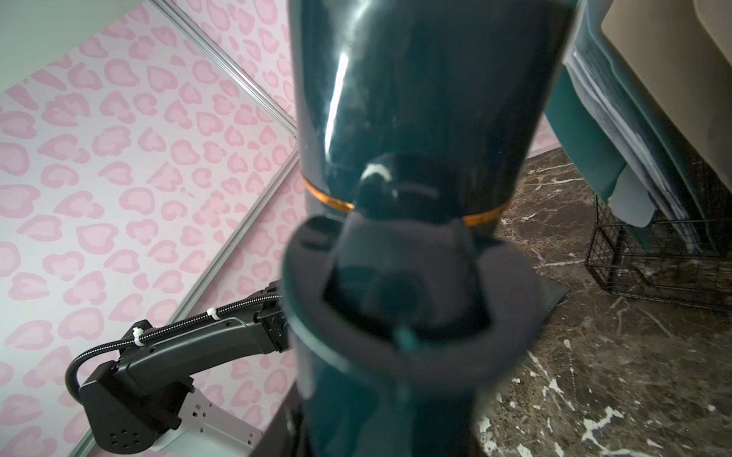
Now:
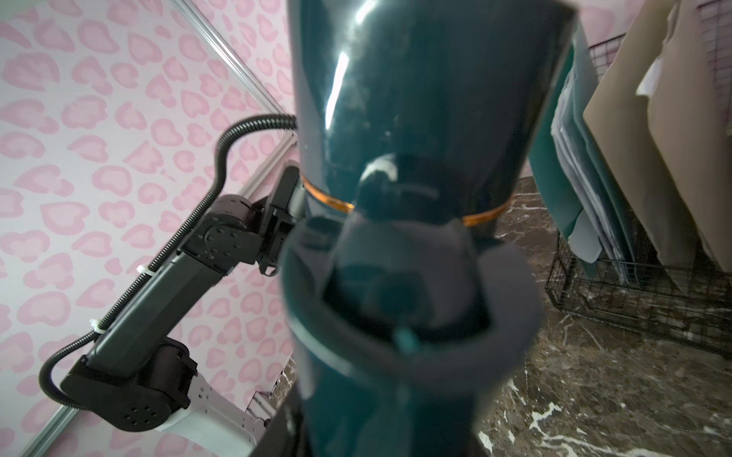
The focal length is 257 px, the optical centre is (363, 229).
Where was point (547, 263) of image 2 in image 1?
[587, 239]
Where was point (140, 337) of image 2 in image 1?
moved
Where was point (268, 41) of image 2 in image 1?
[271, 53]
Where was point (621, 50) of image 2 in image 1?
out of view
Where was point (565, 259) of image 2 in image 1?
[610, 230]
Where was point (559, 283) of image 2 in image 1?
[606, 260]
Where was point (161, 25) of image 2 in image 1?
[175, 55]
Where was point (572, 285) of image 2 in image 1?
[623, 262]
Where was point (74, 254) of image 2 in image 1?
[105, 272]
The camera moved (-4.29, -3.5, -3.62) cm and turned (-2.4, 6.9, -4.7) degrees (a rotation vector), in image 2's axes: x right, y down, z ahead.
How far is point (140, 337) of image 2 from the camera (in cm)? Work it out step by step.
In image 1: it moved, so can't triangulate
Depth by eye ~ 30.1 cm
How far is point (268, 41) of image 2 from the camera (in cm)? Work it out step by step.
In image 1: (271, 53)
Lens distortion: small, but non-square pixels can throw off triangulation
Depth by eye ~ 72.5 cm
